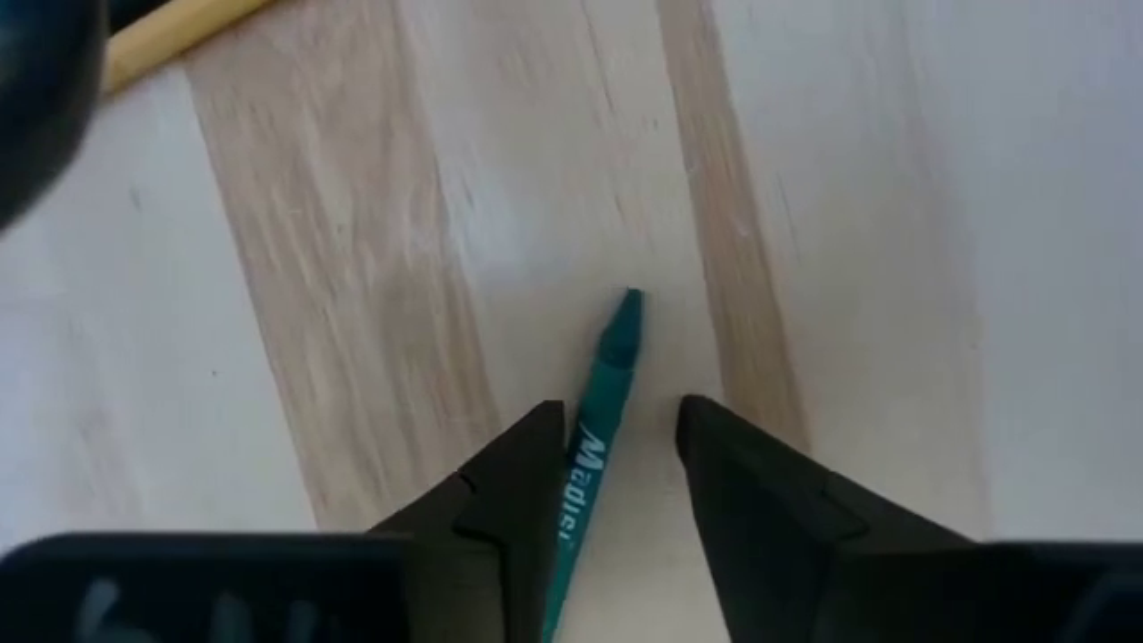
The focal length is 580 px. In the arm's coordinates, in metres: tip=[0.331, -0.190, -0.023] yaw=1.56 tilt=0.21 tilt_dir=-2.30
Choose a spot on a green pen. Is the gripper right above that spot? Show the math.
Green pen: pixel (613, 367)
Spot straight below the gripper: (629, 428)
Gap right in the picture ≈ -0.001 m
Gap up in the picture ≈ 0.017 m
Picture right, in the arm's axes = (cos(yaw), sin(yaw)) = (cos(1.56), sin(1.56)) = (0.011, 1.000)
Picture up, in the arm's axes = (-sin(yaw), cos(yaw)) = (-1.000, 0.011)
Move = gap right × picture right + gap up × picture up = -0.001 × (0.011, 1.000) + 0.017 × (-1.000, 0.011) = (-0.017, -0.001) m
New position = tip + move = (0.331, -0.190) + (-0.017, -0.001) = (0.314, -0.191) m
Distance to move = √((-0.017)² + (-0.001)²) = 0.017 m
Lined up (within 0.02 m)? 0.017 < 0.02, so yes
